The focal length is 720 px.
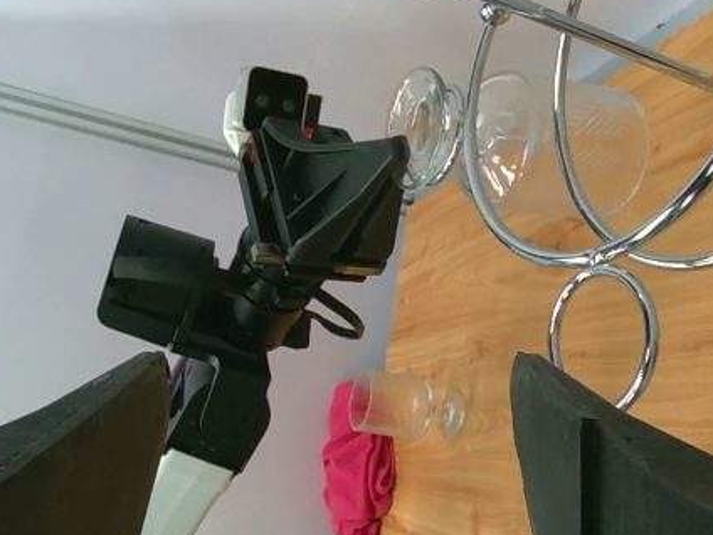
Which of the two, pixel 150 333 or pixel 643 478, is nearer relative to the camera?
pixel 643 478

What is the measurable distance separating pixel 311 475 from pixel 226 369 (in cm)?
63.0

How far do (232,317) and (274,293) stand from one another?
0.039 meters

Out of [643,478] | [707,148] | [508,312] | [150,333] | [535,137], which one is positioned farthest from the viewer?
[508,312]

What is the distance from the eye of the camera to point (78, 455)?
0.333 feet

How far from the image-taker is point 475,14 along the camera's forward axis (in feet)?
2.177

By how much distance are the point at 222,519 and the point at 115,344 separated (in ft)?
0.933

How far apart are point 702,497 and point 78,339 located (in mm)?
1001

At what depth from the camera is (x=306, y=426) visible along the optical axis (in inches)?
42.10

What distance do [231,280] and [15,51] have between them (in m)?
0.595

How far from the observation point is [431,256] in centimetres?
98.8

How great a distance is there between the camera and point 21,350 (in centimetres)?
95.5

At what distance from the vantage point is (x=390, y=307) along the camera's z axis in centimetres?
112.4

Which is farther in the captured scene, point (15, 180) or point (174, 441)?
point (15, 180)

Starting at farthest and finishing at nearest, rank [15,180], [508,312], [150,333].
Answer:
[15,180], [508,312], [150,333]

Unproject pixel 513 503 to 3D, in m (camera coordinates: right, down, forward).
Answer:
(0.145, 0.218, 0.662)

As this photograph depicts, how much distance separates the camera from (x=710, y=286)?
19.30 inches

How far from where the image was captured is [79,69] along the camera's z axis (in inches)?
35.44

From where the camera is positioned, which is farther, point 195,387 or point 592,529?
point 195,387

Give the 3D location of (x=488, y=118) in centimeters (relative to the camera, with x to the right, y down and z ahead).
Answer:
(5.9, -6.7, 32.3)

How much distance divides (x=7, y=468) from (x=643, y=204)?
1.872 feet

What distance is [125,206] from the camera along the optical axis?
40.42 inches

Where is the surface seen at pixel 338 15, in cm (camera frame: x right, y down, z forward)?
(-1.7, -24.4, 70.1)
